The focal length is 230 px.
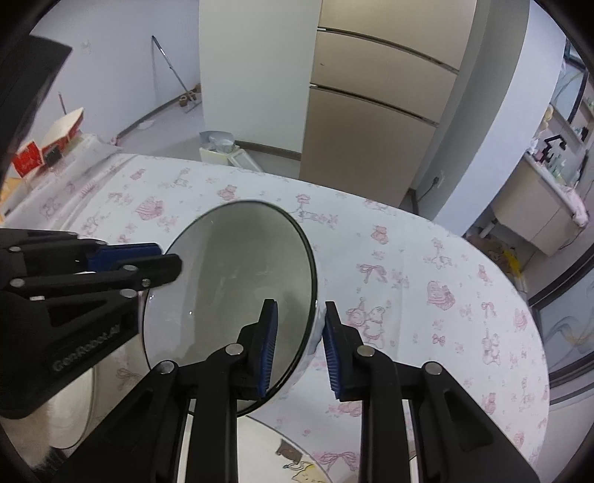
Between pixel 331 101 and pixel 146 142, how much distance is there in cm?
187.9

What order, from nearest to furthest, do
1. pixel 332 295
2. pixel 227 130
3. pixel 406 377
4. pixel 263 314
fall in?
pixel 406 377 → pixel 263 314 → pixel 332 295 → pixel 227 130

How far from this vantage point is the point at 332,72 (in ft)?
2.11

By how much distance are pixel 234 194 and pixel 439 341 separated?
0.31m

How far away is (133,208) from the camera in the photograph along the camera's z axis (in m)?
0.26

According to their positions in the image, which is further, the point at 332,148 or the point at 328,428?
the point at 332,148

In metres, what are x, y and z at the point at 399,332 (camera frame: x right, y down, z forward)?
(0.104, 0.085, 0.202)

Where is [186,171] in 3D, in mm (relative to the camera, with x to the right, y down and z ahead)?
(-170, -120, 310)

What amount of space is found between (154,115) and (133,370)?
3.05 metres

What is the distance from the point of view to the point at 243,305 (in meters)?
0.15

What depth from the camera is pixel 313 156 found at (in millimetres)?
972

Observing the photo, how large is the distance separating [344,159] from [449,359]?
2.974 feet

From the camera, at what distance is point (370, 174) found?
0.94 metres

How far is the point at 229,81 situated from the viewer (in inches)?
47.33

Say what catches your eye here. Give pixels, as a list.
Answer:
- white plate (281, 457)

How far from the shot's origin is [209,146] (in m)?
1.34

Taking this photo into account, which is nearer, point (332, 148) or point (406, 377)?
point (406, 377)

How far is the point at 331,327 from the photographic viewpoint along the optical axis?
94 mm
